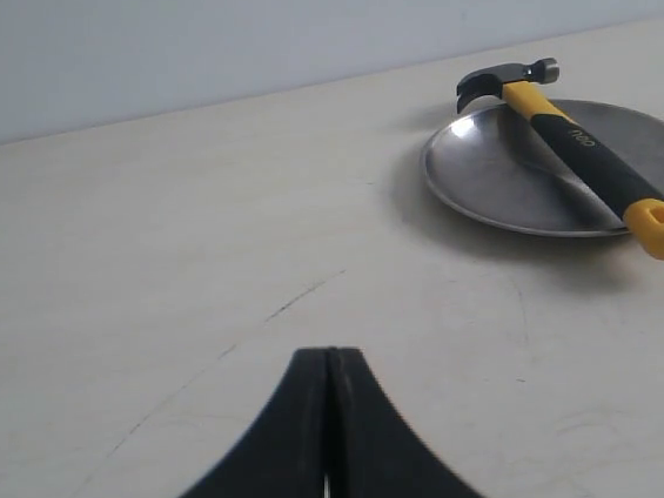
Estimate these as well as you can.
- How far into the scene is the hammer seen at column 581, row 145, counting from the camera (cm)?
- 41.1 centimeters
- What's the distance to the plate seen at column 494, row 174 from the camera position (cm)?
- 46.6 centimeters
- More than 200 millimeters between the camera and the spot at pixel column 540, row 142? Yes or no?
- Yes
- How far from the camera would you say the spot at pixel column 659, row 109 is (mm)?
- 512 millimeters
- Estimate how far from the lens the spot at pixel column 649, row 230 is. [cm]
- 33.2 centimeters
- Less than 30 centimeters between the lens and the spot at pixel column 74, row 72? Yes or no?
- No
